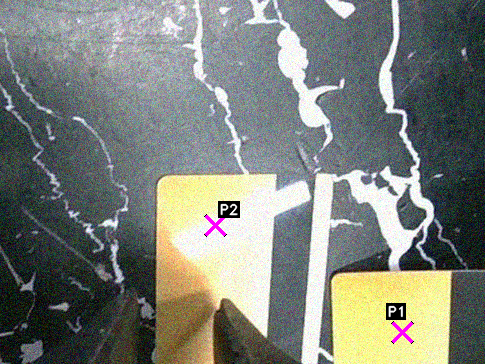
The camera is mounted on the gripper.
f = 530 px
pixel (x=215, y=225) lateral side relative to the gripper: right
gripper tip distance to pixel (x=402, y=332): 7.8 centimetres
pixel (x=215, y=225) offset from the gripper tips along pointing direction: 2.0 centimetres
